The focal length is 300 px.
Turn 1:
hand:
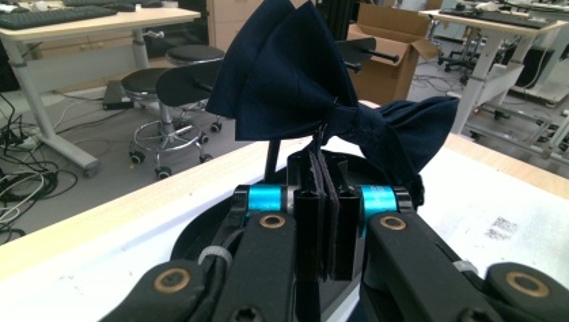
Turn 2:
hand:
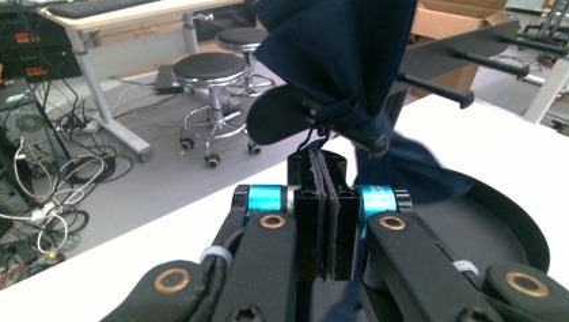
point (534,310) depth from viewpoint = 0.05 m
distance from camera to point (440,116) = 0.49 m
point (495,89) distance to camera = 2.21 m
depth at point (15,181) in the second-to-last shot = 1.29 m
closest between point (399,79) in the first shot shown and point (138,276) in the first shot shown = point (138,276) in the first shot shown
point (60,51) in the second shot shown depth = 2.01 m
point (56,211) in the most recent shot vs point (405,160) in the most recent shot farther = point (56,211) in the most recent shot
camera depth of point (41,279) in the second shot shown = 0.27 m
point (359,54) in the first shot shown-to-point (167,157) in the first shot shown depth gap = 1.22 m
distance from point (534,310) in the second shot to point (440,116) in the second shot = 0.51 m
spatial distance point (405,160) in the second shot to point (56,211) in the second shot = 1.41 m
